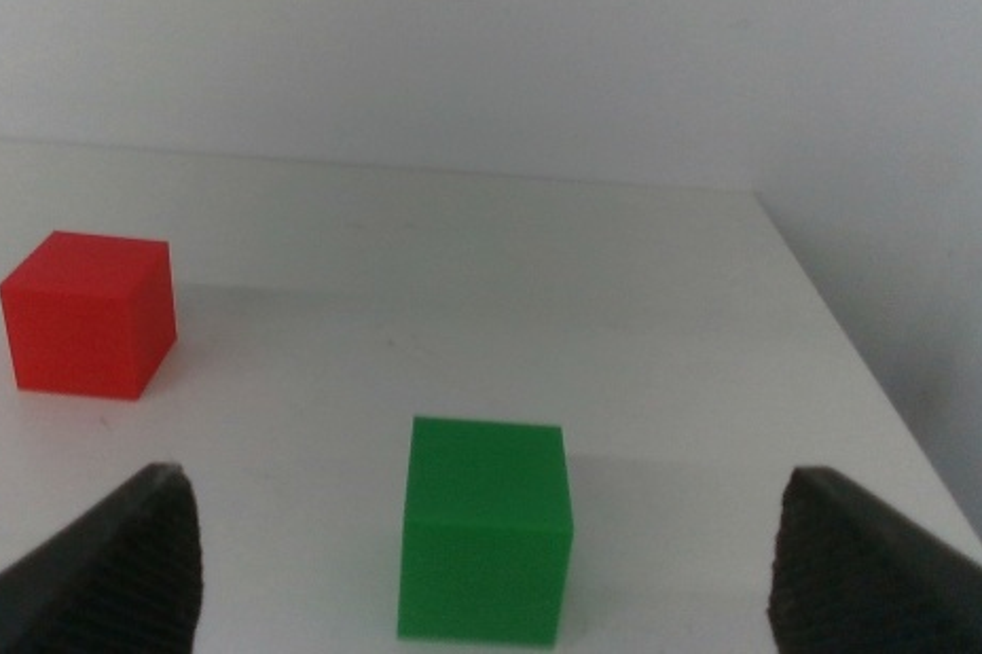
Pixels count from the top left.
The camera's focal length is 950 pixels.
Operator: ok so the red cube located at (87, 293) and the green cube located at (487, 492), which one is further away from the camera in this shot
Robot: red cube
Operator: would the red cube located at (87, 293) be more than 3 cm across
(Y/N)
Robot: Y
